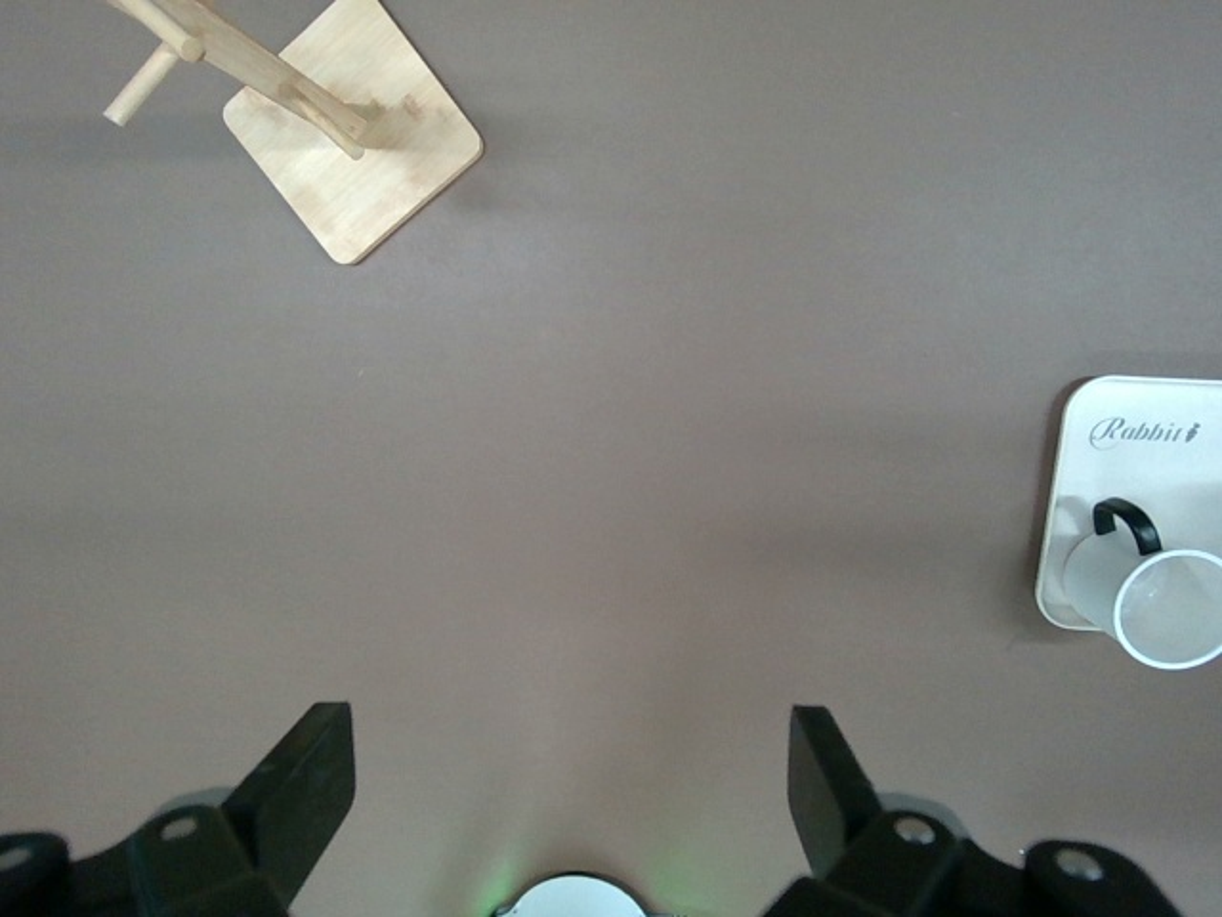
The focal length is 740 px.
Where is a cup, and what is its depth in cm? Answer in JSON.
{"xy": [1152, 597], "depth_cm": 63.9}
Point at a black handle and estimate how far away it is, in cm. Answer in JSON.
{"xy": [1110, 507], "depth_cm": 58.2}
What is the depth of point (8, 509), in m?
0.690
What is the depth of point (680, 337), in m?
0.625
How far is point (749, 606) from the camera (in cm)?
66.5
